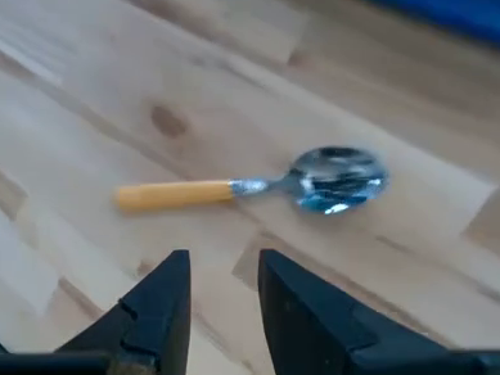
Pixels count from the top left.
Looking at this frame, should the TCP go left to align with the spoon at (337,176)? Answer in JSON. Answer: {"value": false}
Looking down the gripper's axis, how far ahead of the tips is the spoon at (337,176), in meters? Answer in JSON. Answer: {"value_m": 0.151}
